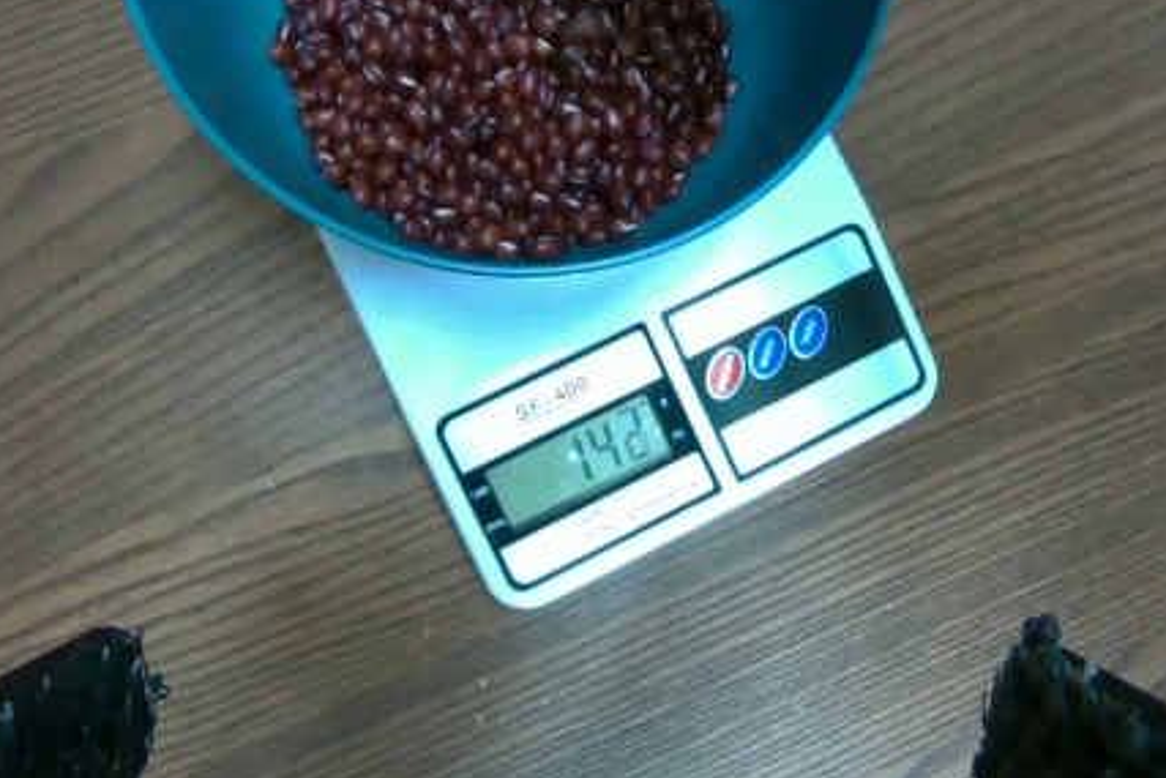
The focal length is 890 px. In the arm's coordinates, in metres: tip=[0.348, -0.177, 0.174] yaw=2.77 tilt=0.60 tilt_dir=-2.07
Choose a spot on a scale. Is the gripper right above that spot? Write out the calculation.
Scale: pixel (416, 309)
Where the gripper would land: (531, 561)
Error right in the image ≈ -0.034 m
Error up in the image ≈ 0.071 m
Image right, in the arm's axes = (cos(yaw), sin(yaw)) = (cos(2.77), sin(2.77)) = (-0.932, 0.363)
Image up, in the arm's axes = (-sin(yaw), cos(yaw)) = (-0.363, -0.932)
Move = error right × image right + error up × image up = -0.034 × (-0.932, 0.363) + 0.071 × (-0.363, -0.932) = (0.006, -0.079) m
New position = tip + move = (0.348, -0.177) + (0.006, -0.079) = (0.354, -0.256) m
Length of the move = √(0.006² + (-0.079)²) = 0.079 m
Lined up (within 0.02 m)? 0.079 ≥ 0.02, so no
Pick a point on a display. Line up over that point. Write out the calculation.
Display: pixel (583, 446)
Where the gripper would land: (531, 561)
Error right in the image ≈ 0.015 m
Error up in the image ≈ 0.034 m
Image right, in the arm's axes = (cos(yaw), sin(yaw)) = (cos(2.77), sin(2.77)) = (-0.932, 0.363)
Image up, in the arm's axes = (-sin(yaw), cos(yaw)) = (-0.363, -0.932)
Move = error right × image right + error up × image up = 0.015 × (-0.932, 0.363) + 0.034 × (-0.363, -0.932) = (-0.026, -0.026) m
New position = tip + move = (0.348, -0.177) + (-0.026, -0.026) = (0.322, -0.203) m
Length of the move = √((-0.026)² + (-0.026)²) = 0.037 m
Lined up before the move (within 0.02 m)? 0.037 ≥ 0.02, so no
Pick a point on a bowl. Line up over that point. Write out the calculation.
Bowl: pixel (200, 64)
Where the gripper would land: (531, 561)
Error right in the image ≈ -0.077 m
Error up in the image ≈ 0.113 m
Image right, in the arm's axes = (cos(yaw), sin(yaw)) = (cos(2.77), sin(2.77)) = (-0.932, 0.363)
Image up, in the arm's axes = (-sin(yaw), cos(yaw)) = (-0.363, -0.932)
Move = error right × image right + error up × image up = -0.077 × (-0.932, 0.363) + 0.113 × (-0.363, -0.932) = (0.031, -0.133) m
New position = tip + move = (0.348, -0.177) + (0.031, -0.133) = (0.379, -0.310) m
Length of the move = √(0.031² + (-0.133)²) = 0.137 m
Lined up before the move (within 0.02 m)? 0.137 ≥ 0.02, so no
